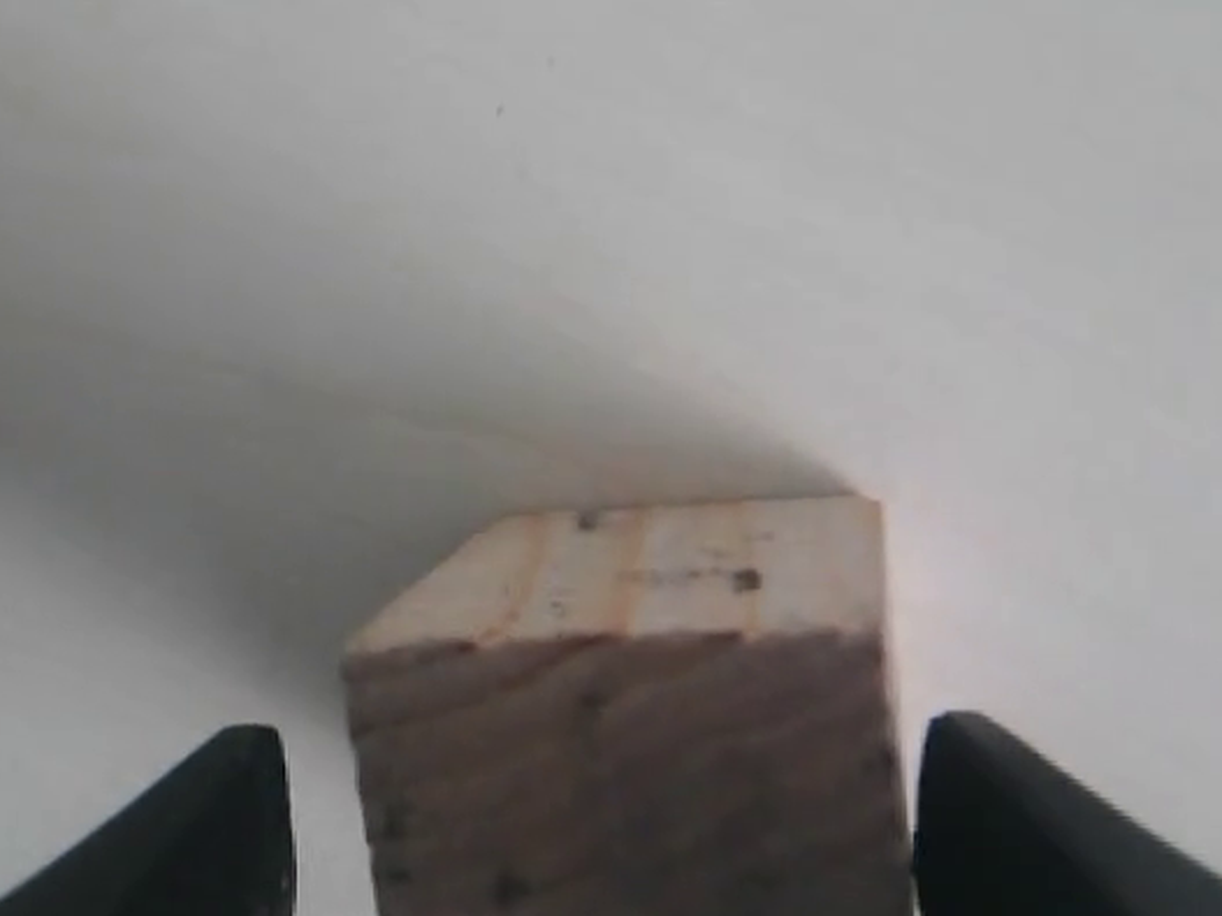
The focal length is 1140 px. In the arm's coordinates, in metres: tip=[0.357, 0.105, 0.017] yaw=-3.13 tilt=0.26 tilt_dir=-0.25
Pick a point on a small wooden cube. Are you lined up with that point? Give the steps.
Small wooden cube: pixel (622, 715)
Where the gripper would land: (604, 806)
Gap right in the image ≈ 0.005 m
Gap up in the image ≈ 0.020 m
Image right, in the arm's axes = (cos(yaw), sin(yaw)) = (cos(-3.13), sin(-3.13)) = (-1.000, -0.012)
Image up, in the arm's axes = (-sin(yaw), cos(yaw)) = (0.012, -1.000)
Move = gap right × image right + gap up × image up = 0.005 × (-1.000, -0.012) + 0.020 × (0.012, -1.000) = (-0.005, -0.020) m
Target = tip + move = (0.357, 0.105) + (-0.005, -0.020) = (0.352, 0.085) m
Distance to move = √((-0.005)² + (-0.020)²) = 0.021 m
Lined up (within 0.02 m)? 0.021 ≥ 0.02, so no
